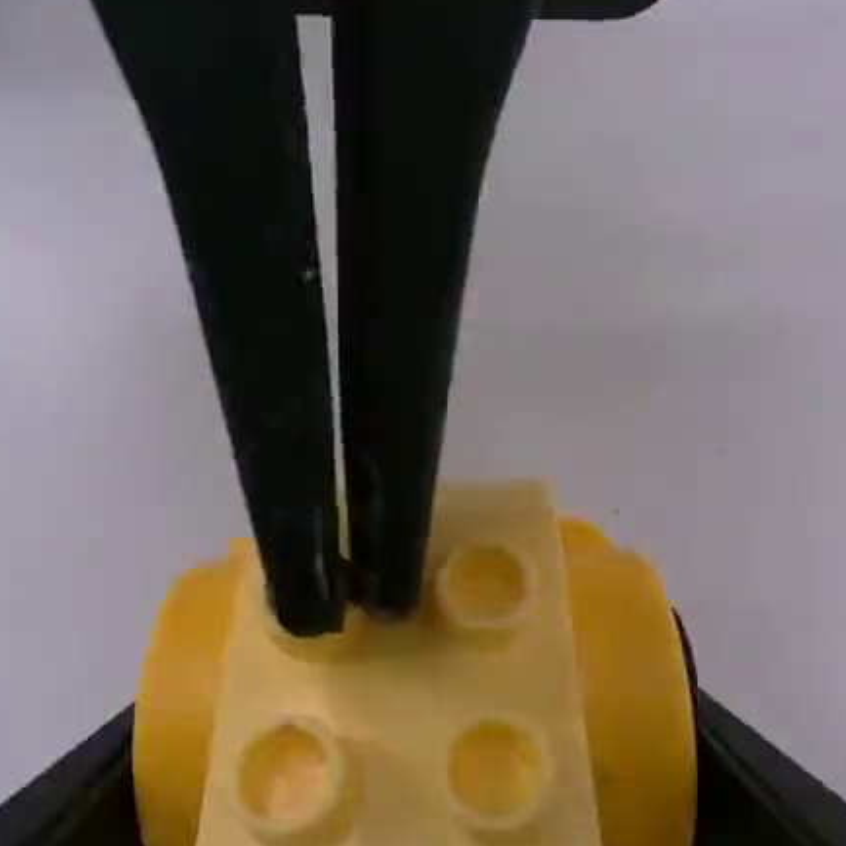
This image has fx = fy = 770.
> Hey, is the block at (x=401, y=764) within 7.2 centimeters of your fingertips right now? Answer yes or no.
yes
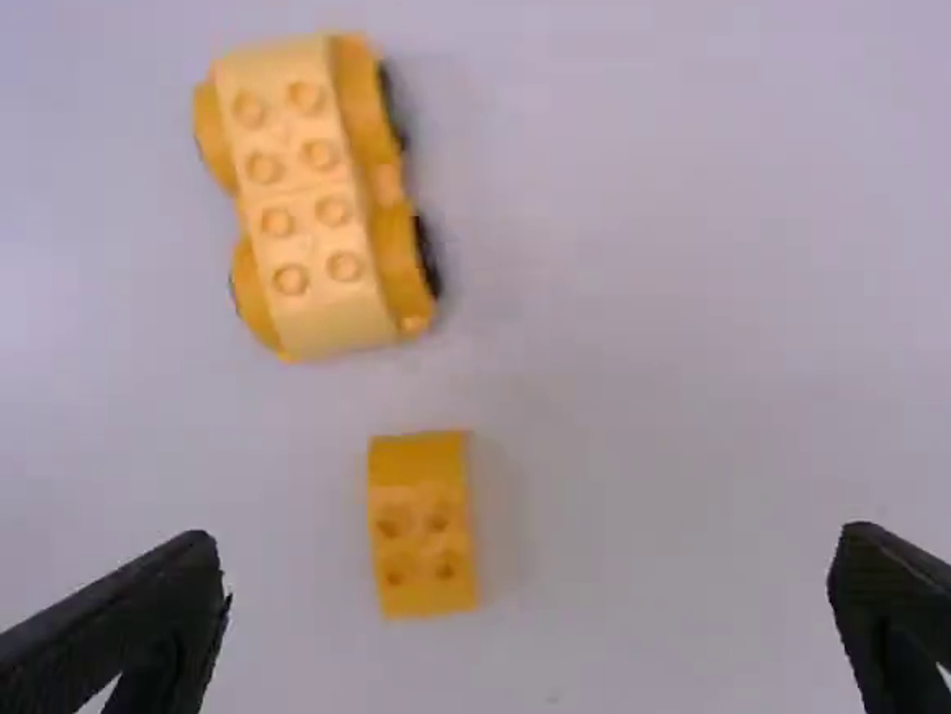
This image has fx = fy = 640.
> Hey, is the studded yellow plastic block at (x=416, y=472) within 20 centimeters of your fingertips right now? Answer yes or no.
yes
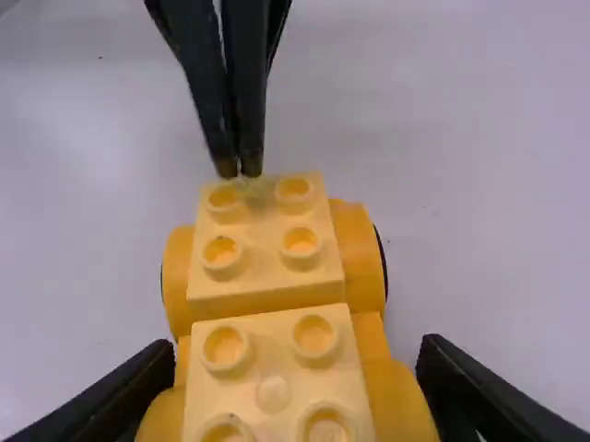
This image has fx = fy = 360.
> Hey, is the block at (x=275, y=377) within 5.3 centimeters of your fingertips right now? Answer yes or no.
yes
